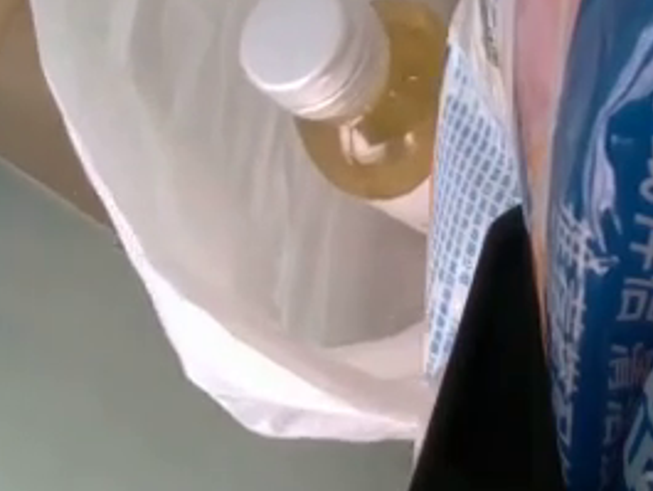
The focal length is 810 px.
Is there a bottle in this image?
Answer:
yes
